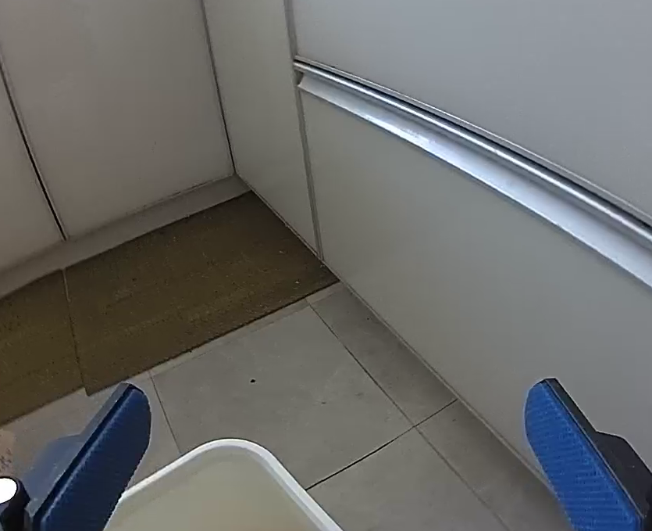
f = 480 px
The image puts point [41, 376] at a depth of 0.744 meters.
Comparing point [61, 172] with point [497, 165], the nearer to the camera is point [497, 165].
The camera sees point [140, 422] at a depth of 0.100 meters.
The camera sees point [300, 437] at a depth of 0.626 meters.
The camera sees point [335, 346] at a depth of 0.749 meters.
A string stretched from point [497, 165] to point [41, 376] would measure 0.804 meters.
